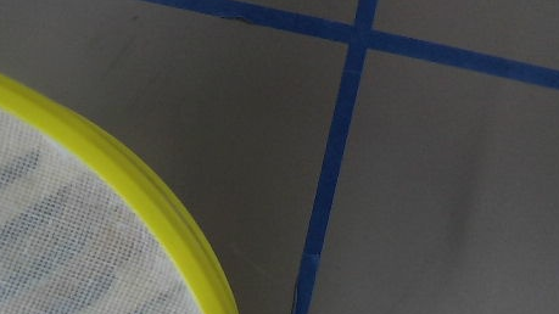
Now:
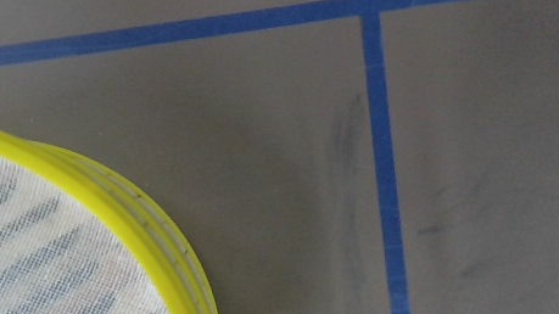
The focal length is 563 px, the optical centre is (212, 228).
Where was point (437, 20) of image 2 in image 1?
out of view
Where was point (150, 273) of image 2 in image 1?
moved
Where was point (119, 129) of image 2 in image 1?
out of view
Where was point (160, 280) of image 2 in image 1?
moved
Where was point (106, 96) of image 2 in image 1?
out of view
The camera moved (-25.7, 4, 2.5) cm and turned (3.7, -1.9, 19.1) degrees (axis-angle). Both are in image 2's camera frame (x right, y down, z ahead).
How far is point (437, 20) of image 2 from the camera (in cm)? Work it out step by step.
Same point in image 1: out of view, so can't triangulate
Depth by eye ≈ 28.3 cm
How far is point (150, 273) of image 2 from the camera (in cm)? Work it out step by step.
Same point in image 1: it moved, so can't triangulate
Depth by eye ≈ 16.7 cm
